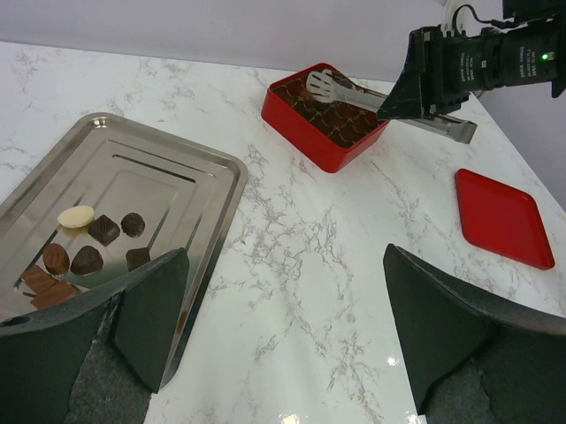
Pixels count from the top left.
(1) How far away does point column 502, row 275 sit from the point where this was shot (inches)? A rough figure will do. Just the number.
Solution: 23
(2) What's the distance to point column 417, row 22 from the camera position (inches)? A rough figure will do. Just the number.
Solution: 29
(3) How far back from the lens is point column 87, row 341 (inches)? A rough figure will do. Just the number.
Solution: 3
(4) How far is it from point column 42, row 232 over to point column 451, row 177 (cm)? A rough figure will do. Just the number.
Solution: 69
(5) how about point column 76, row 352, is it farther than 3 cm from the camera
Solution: yes
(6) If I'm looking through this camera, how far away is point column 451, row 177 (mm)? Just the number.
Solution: 697
